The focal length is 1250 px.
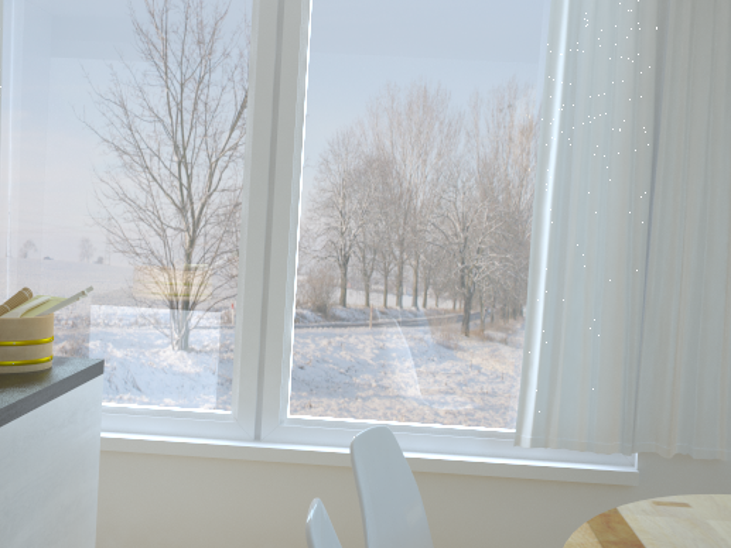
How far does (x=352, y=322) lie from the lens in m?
4.57

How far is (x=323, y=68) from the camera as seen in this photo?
4.53 metres

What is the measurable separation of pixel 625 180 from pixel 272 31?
4.46 ft

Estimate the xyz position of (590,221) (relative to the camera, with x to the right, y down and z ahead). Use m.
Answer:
(0.78, -0.18, 4.34)

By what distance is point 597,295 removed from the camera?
4.34 metres

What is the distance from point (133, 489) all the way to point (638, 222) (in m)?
2.03

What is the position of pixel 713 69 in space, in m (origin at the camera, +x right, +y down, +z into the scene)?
(1.20, -0.71, 4.35)

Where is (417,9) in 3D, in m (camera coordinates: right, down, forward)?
(0.19, -0.96, 4.51)

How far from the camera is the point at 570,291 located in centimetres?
434

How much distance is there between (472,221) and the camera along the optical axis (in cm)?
454

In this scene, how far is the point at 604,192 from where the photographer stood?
434cm

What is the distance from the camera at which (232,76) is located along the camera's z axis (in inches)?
179

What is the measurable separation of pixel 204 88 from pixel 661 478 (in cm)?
216

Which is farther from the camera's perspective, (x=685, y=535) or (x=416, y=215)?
(x=416, y=215)

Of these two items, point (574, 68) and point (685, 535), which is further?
point (574, 68)

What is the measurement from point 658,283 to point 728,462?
27.5 inches

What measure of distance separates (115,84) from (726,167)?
220cm

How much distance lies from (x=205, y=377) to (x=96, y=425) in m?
1.18

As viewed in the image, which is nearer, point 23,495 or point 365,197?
point 23,495

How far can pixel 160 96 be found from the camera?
4553 mm

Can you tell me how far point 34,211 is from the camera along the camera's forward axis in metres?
4.58
